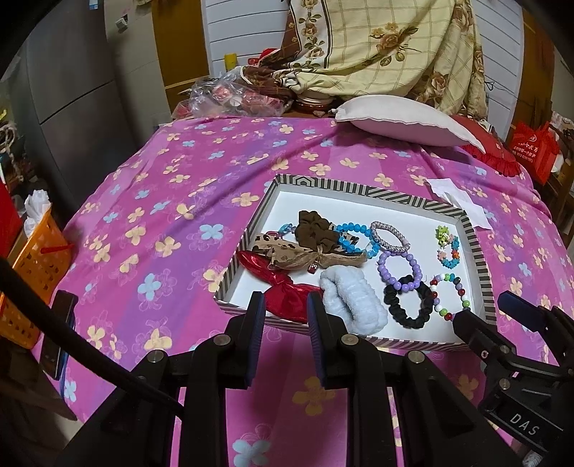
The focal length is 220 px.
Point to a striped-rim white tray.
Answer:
[479, 259]

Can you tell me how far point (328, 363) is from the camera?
7.0cm

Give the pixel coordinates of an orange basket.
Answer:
(32, 266)

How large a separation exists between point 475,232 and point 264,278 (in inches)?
14.29

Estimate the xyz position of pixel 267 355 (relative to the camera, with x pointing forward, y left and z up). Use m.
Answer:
(0.208, 0.021, -0.119)

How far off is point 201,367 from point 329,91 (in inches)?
34.21

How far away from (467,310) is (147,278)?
360 millimetres

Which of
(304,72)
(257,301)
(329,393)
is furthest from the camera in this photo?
(304,72)

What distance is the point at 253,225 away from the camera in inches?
11.34

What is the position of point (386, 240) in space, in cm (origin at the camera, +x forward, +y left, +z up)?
(29.7, -14.2, 0.2)

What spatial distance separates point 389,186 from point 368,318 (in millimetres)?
295

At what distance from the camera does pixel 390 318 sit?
0.222 m

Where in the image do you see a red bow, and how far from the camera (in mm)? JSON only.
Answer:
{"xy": [287, 298], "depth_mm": 213}

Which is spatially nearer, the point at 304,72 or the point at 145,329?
the point at 145,329

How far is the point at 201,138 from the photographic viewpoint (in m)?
0.557

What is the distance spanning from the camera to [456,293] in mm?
231

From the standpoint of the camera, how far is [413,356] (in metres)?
0.064

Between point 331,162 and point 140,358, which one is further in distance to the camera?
point 331,162

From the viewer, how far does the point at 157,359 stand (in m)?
0.062

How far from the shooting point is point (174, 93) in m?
0.987
